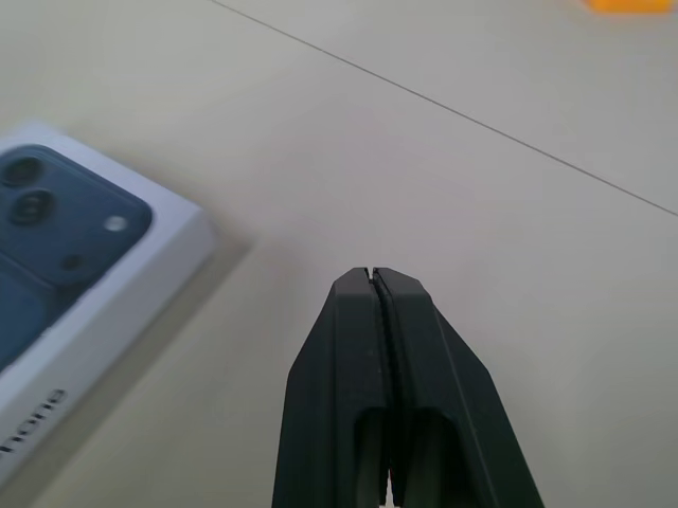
Q1. Let me know the depth of point (406,336).
A1. About 6.7 cm.

Q2. Let me know the depth of point (235,19).
A2. About 27.4 cm.

Q3. Let me know the depth of point (163,245).
A3. About 14.6 cm.

Q4. Let me know the depth of point (114,309).
A4. About 13.4 cm.

Q5. Let me know the depth of point (275,32).
A5. About 26.7 cm.

Q6. Let me know the depth of point (292,47).
A6. About 25.7 cm.

Q7. More than 28 cm between the camera and point (118,195)?
A7. No.

